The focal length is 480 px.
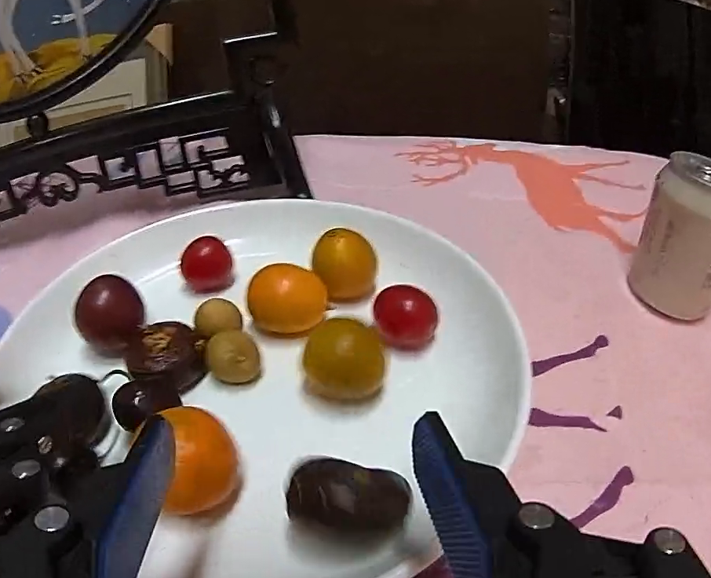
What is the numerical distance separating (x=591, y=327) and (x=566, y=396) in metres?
0.06

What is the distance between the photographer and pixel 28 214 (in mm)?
372

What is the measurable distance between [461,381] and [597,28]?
868 mm

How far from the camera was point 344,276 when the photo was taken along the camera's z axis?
0.25 m

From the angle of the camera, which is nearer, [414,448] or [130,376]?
[414,448]

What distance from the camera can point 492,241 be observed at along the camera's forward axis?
324 mm

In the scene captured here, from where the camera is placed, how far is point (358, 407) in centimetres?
21.1

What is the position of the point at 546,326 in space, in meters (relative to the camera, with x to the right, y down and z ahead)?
(0.107, 0.020, 0.254)

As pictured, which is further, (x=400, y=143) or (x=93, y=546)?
(x=400, y=143)

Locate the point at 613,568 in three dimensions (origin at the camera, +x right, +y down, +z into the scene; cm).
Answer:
(4.9, 5.0, 6.9)

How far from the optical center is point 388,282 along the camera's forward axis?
0.27 metres

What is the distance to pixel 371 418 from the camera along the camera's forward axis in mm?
206

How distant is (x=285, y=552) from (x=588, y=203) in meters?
0.35

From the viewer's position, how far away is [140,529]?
85 millimetres

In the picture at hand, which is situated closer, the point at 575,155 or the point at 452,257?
the point at 452,257

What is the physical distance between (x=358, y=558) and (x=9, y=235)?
1.307 ft

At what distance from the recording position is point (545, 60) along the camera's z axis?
870 mm

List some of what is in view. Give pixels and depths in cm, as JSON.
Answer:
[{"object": "drink can", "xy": [689, 243], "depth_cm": 22.7}, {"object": "orange", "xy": [198, 469], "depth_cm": 14.9}, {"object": "pink patterned cloth", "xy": [697, 455], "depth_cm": 17.9}]
